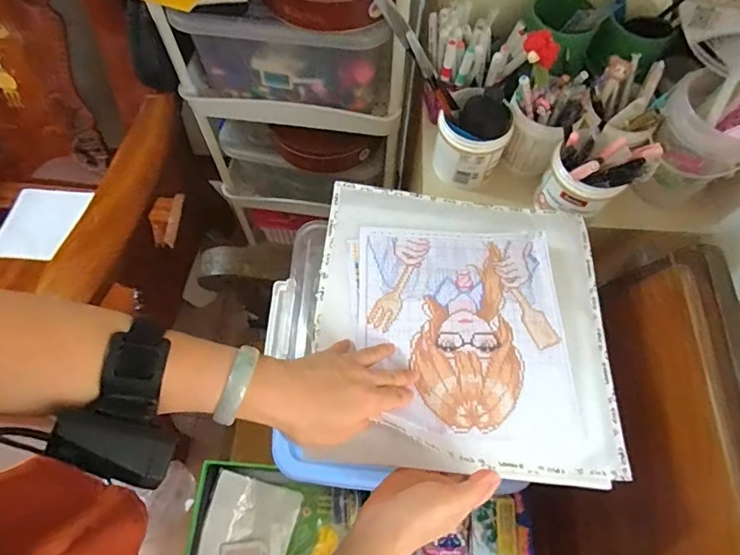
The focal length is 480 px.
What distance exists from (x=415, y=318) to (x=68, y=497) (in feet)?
1.447

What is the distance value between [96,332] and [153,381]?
48 millimetres

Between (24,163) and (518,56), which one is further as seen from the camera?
(24,163)

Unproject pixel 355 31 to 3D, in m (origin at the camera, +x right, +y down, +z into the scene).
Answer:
(-0.020, -0.336, 0.656)

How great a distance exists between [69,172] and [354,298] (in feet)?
3.124

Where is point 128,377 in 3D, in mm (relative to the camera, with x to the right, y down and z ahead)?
(-152, 63, 301)

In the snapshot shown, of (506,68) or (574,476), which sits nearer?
(574,476)

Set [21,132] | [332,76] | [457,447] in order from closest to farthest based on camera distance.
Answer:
[457,447], [332,76], [21,132]

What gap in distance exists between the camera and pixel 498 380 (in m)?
0.460

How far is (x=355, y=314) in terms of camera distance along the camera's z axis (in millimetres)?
486

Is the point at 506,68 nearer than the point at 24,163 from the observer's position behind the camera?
Yes

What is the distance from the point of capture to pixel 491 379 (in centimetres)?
45.9

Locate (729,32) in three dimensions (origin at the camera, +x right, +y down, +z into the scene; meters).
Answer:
(0.417, -0.284, 0.556)

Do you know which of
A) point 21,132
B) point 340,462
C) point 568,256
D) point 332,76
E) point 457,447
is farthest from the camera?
point 21,132

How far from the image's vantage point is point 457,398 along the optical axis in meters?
0.449

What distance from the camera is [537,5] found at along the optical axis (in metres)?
0.629

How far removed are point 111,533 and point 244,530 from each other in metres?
0.258

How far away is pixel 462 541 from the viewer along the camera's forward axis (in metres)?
0.702

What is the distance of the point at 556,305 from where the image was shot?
504 millimetres

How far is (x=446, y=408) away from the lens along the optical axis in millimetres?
444

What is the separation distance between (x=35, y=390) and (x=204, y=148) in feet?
3.866

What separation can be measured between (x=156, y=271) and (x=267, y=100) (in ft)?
2.061

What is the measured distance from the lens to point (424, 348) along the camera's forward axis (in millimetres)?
474
